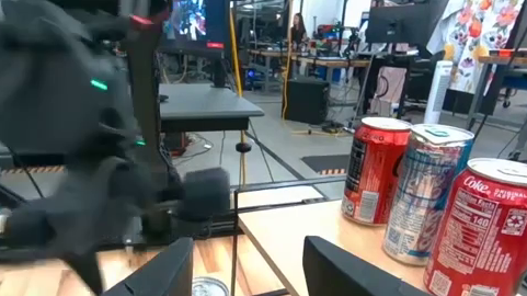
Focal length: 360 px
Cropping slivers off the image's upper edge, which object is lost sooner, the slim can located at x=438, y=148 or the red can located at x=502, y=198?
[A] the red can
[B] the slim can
B
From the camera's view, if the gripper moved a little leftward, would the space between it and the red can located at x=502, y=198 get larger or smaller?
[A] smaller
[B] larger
B
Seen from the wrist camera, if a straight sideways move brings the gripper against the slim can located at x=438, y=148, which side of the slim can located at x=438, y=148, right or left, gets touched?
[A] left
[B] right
A
